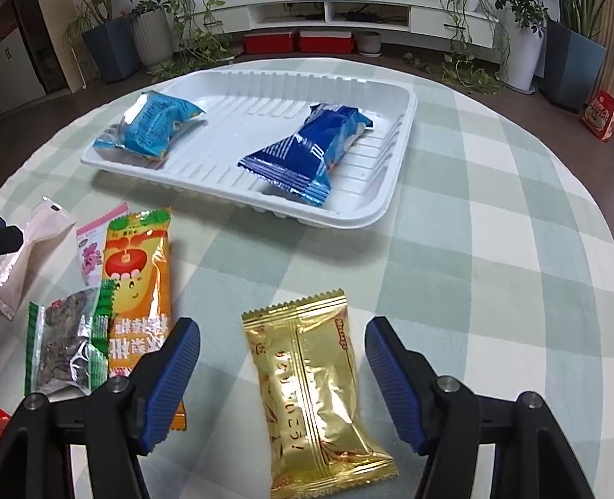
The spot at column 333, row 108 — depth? Looking through the camera, the spot at column 333, row 108 is about 22.2 cm away.
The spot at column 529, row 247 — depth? Looking through the camera, the spot at column 529, row 247 is about 17.5 cm away.
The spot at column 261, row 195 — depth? Looking through the camera, the spot at column 261, row 195 is about 16.7 cm away.
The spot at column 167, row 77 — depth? Looking through the camera, the spot at column 167, row 77 is about 177.7 cm away.
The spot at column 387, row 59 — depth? Looking through the camera, the spot at column 387, row 59 is about 167.8 cm away.
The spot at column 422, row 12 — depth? Looking through the camera, the spot at column 422, row 12 is about 131.2 cm away.
